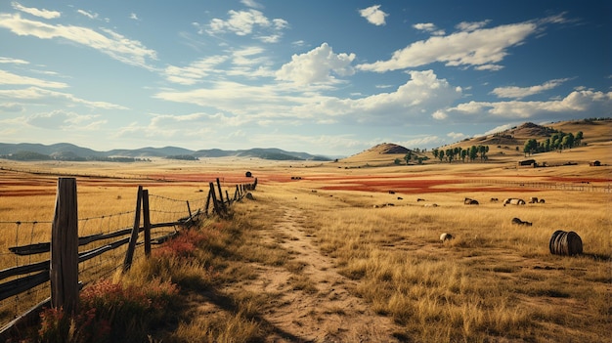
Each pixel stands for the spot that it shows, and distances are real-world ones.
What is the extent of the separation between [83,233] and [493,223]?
2131 centimetres

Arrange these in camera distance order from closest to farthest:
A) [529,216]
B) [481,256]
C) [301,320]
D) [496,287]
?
1. [301,320]
2. [496,287]
3. [481,256]
4. [529,216]

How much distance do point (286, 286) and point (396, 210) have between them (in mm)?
18678

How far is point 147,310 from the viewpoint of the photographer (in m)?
6.11

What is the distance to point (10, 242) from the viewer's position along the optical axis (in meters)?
10.7

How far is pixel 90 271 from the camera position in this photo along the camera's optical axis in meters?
8.12

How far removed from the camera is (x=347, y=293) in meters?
8.12

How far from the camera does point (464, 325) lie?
5949 millimetres

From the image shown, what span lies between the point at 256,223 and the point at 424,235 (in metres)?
9.29

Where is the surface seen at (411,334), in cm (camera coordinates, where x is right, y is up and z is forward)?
(202, -313, 594)

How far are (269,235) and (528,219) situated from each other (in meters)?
16.5

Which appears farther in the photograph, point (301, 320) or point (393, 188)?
point (393, 188)

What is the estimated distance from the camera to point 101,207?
2391 cm

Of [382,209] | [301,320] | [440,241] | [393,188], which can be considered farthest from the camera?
[393,188]

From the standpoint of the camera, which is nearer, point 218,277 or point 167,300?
point 167,300

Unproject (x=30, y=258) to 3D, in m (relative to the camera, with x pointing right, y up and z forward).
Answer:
(-8.45, -2.67, 9.51)

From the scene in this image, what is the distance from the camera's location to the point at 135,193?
39469 millimetres

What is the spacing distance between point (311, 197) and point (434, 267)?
97.8ft

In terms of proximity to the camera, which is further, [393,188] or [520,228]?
[393,188]

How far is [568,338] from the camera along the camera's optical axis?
5.88 metres

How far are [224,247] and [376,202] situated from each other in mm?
26163

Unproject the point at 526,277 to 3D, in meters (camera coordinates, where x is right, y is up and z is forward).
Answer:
(6.85, -3.28, 9.62)

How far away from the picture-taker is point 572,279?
9164 mm
